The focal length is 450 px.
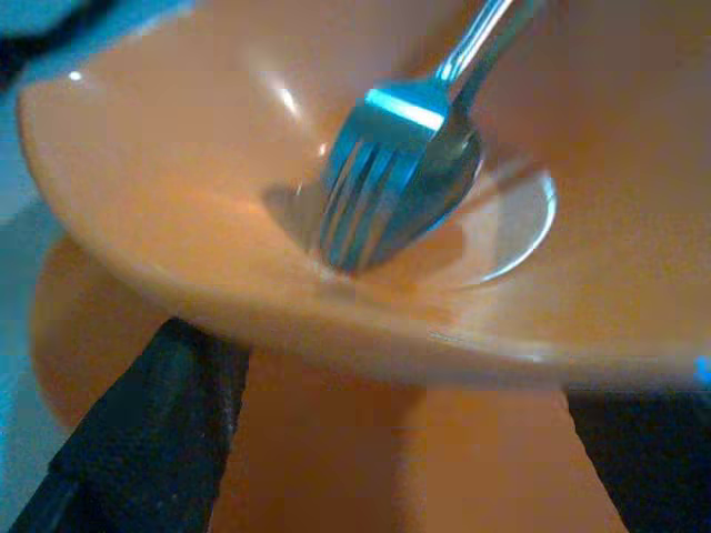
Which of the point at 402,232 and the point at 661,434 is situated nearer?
the point at 661,434

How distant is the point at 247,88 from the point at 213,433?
0.401 ft

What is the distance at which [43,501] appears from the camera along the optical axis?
55 mm

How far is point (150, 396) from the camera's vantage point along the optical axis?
0.203 feet

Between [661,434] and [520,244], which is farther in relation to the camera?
[520,244]

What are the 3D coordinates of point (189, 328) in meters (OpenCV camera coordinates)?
(-0.027, 0.009, 0.071)

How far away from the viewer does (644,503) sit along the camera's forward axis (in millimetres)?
70

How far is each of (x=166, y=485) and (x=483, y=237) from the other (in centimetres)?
10.1

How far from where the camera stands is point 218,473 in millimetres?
78

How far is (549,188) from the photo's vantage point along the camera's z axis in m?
0.138

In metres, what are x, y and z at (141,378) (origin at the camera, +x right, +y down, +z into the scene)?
(-0.031, 0.016, 0.064)

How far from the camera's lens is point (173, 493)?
0.066 m

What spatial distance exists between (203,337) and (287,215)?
6.8 cm

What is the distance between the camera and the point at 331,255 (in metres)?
0.119

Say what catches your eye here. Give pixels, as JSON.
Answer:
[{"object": "spoon", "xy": [456, 167]}]

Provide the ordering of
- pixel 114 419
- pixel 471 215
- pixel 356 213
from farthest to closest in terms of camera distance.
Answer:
pixel 471 215 > pixel 356 213 > pixel 114 419

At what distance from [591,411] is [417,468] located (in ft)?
0.123

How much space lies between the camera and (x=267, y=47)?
0.518 ft
